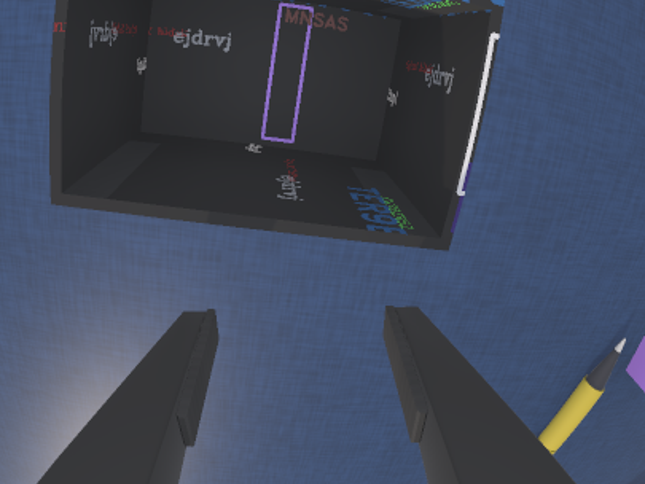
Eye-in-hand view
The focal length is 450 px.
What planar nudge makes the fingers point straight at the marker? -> right: 17.0 centimeters, down: 11.7 centimeters
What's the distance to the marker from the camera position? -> 21.3 centimeters
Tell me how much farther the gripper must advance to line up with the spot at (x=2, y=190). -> 6.8 centimeters
